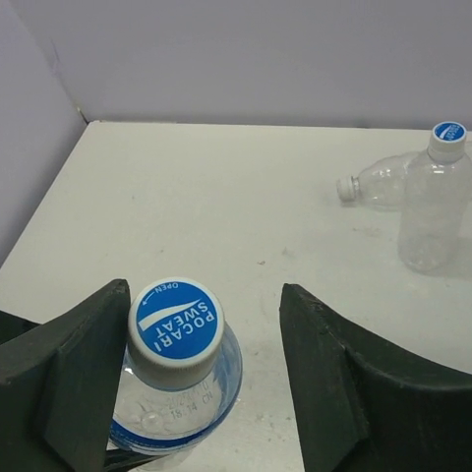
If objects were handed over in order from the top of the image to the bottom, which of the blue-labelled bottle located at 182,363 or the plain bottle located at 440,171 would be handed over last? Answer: The blue-labelled bottle.
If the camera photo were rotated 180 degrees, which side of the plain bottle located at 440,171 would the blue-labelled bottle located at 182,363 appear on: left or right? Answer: Right.
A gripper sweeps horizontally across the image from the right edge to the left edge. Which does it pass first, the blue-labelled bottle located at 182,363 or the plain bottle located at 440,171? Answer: The plain bottle.
